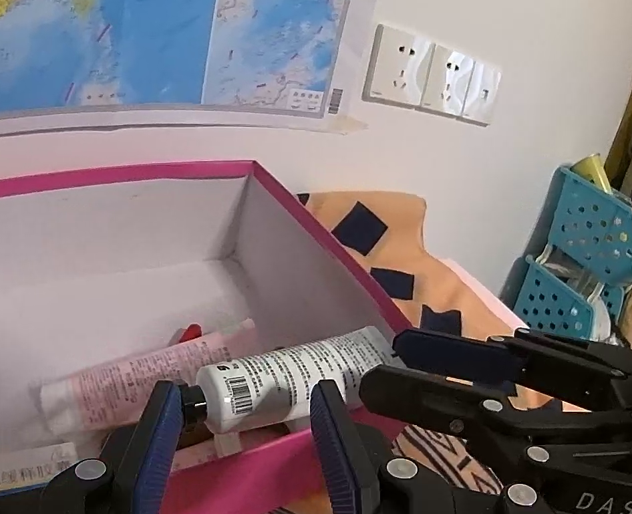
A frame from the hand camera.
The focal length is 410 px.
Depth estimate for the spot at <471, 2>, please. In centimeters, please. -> Approximately 42.1 cm
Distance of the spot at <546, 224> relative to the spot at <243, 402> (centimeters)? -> Approximately 93.6 cm
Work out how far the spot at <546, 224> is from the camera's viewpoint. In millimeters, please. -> Approximately 857 mm
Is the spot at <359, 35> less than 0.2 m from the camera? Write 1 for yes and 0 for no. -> 0
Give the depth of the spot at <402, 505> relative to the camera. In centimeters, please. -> Approximately 7.0 cm
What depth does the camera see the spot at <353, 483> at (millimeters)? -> Approximately 75 mm
